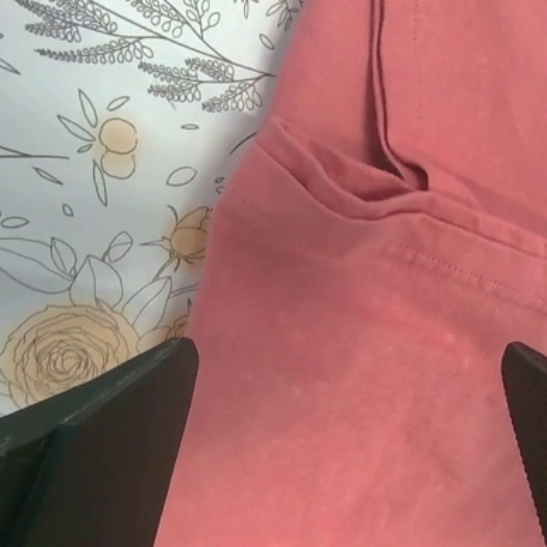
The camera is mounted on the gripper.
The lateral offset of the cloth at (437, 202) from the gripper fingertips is 3.2 centimeters to the right.
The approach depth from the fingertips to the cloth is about 6.7 centimeters.
